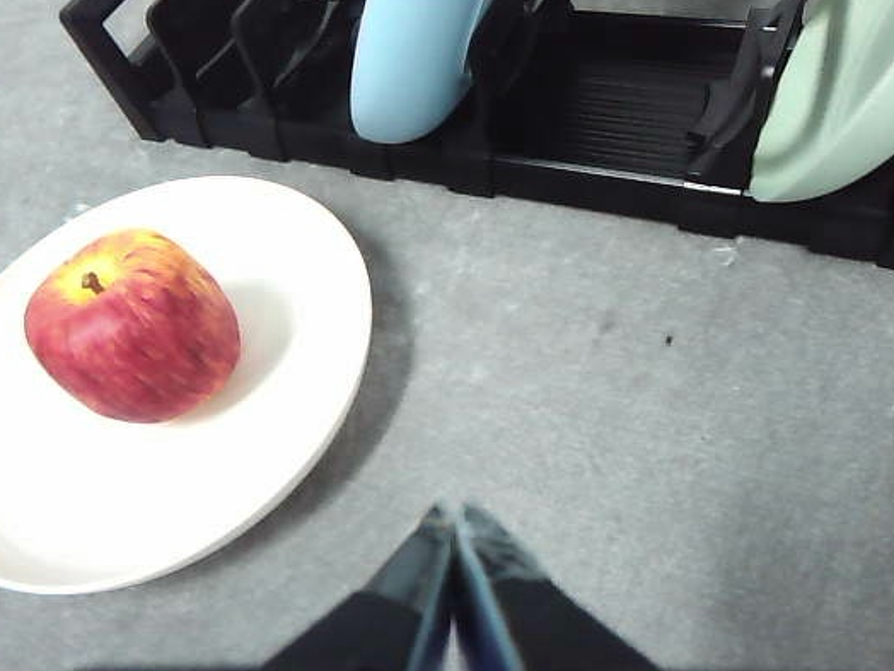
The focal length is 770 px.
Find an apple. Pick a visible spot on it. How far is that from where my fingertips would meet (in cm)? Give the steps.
Where the fingertips would meet: pixel (454, 520), depth ≈ 13.4 cm
Apple: pixel (132, 325), depth ≈ 27.4 cm
Ahead = object depth - fingertip depth = 27.4 - 13.4 = 14.0 cm
Right of the fingertips ≈ -11.5 cm
Down from the fingertips ≈ -4.2 cm
Distance = sqrt(ahead^2 + right^2 + down^2) = sqrt(14.0^2 + (-11.5)^2 + (-4.2)^2) = 18.6 cm
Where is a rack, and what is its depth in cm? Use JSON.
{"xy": [613, 137], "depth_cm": 35.5}
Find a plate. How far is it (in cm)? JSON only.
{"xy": [289, 364], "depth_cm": 32.5}
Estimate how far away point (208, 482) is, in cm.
29.9
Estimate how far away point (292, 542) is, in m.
0.286
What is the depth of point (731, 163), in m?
0.302
